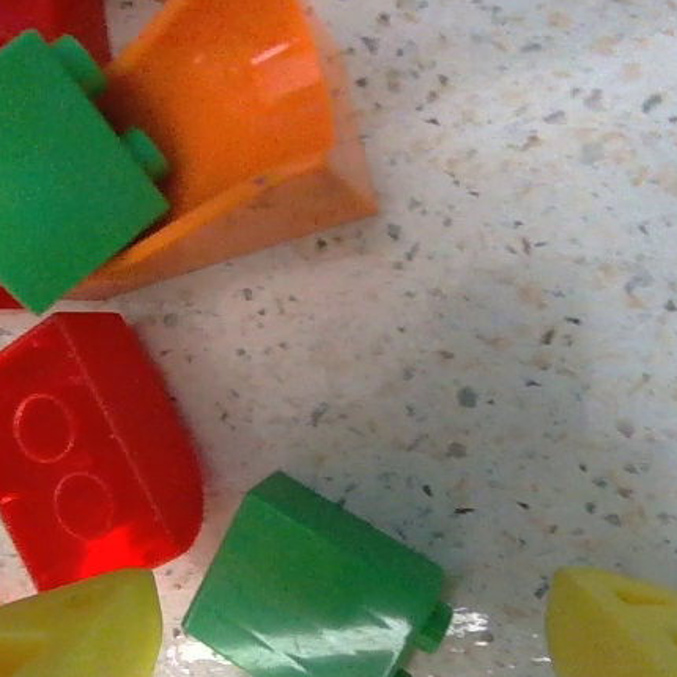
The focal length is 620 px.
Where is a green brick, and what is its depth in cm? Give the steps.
Position in the image: (318, 603)
Opposite edges: (220, 547), (407, 659)
Apparent size = √((407 − 220)² + (659 − 547)²) = 218 px
Actual size ≈ 3.9 cm
Depth = focal length × actual size / apparent size = 620 × 3.9 / 218 = 11.1 cm
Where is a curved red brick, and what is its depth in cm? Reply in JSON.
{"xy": [73, 449], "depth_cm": 11.0}
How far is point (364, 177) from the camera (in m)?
0.108
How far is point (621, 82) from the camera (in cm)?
10.4
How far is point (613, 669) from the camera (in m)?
0.073
